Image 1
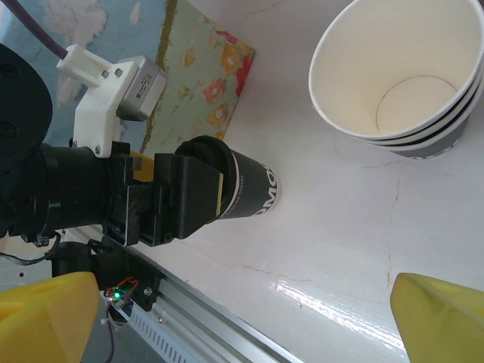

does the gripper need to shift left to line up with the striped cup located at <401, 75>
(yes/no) No
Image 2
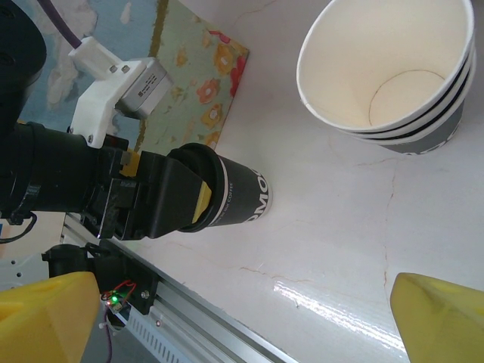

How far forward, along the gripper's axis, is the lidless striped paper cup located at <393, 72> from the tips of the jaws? About 18.6 cm
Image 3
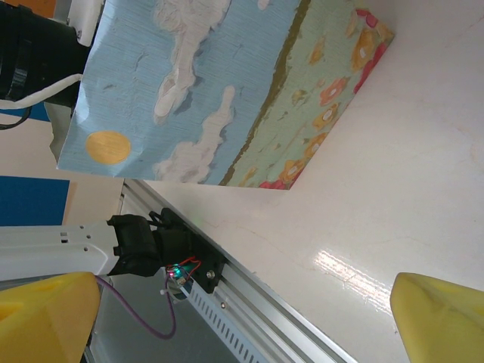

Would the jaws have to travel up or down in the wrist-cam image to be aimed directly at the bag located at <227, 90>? Up
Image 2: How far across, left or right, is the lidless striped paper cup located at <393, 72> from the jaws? Right by 12.1 cm
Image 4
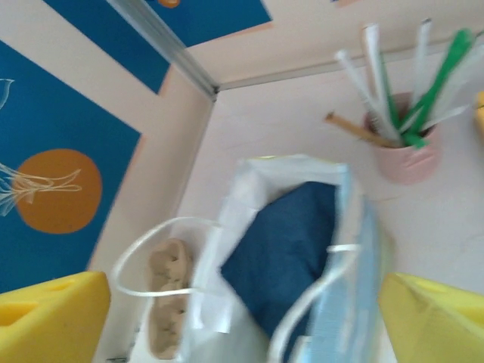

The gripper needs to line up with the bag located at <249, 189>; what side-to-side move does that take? Right by 0.7 cm
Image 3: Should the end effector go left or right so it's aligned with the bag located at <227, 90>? Left
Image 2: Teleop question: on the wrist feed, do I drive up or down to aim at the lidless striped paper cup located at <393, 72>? Up
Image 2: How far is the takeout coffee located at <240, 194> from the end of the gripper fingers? About 20.3 cm
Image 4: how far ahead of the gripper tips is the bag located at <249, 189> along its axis About 22.3 cm
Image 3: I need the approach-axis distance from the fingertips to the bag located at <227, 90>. About 16.1 cm
